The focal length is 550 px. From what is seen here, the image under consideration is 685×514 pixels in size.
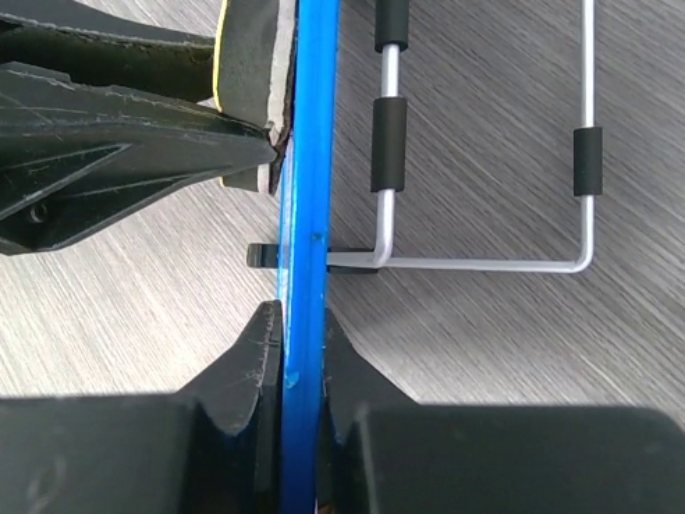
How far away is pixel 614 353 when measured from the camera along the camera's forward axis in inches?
9.06

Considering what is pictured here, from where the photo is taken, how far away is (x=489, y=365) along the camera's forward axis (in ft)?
0.83

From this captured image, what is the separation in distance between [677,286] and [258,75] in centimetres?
18.7

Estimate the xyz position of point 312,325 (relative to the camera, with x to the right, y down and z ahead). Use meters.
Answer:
(-0.005, 0.010, 0.083)

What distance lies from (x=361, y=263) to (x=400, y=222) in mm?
29

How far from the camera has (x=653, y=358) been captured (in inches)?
8.80

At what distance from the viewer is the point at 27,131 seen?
0.369 ft

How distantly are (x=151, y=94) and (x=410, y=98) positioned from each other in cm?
17.2

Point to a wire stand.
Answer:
[389,145]

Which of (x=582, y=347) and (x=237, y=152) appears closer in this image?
(x=237, y=152)

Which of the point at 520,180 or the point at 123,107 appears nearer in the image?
the point at 123,107

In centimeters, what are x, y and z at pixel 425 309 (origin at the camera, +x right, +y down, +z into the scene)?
(4.0, 2.6, 26.9)

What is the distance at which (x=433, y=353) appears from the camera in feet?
0.88

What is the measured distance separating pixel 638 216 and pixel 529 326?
0.207 ft

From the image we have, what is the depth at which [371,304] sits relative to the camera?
0.28 meters

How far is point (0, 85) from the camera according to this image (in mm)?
110

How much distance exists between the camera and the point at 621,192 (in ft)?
0.76

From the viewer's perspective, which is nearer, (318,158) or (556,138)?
(318,158)

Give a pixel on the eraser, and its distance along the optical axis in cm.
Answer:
(254, 57), 11.8 cm
